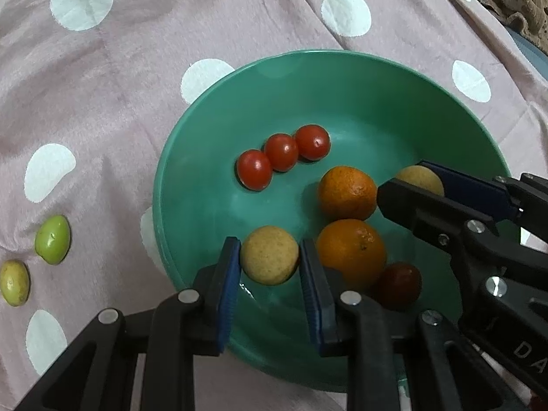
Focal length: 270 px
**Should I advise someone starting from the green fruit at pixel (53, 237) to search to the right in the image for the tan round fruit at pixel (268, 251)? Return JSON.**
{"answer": "yes"}

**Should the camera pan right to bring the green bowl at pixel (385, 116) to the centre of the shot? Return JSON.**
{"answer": "yes"}

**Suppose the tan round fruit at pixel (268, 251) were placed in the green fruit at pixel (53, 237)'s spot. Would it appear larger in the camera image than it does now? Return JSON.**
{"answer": "no"}

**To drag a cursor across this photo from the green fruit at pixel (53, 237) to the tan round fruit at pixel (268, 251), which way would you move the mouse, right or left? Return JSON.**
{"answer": "right"}

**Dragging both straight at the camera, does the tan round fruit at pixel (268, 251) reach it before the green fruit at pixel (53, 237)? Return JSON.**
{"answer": "yes"}

